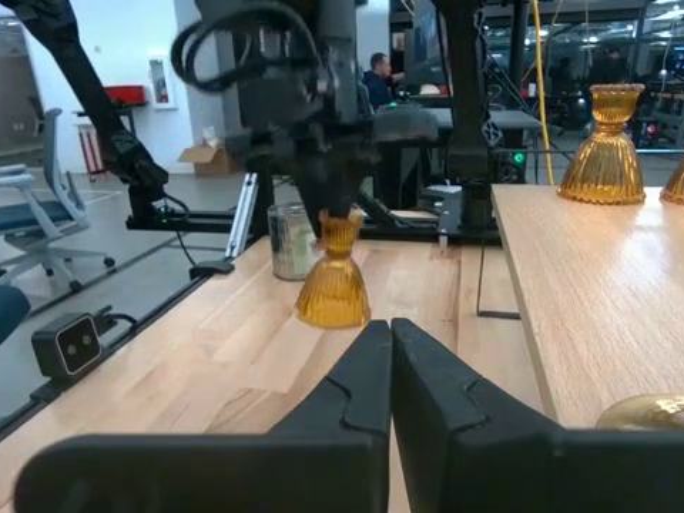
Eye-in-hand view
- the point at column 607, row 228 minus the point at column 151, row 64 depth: -16.5 ft
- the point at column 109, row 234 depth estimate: 12.1 ft
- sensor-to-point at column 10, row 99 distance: 16.5 ft
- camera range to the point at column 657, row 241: 1.0 ft
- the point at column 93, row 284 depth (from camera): 9.3 ft
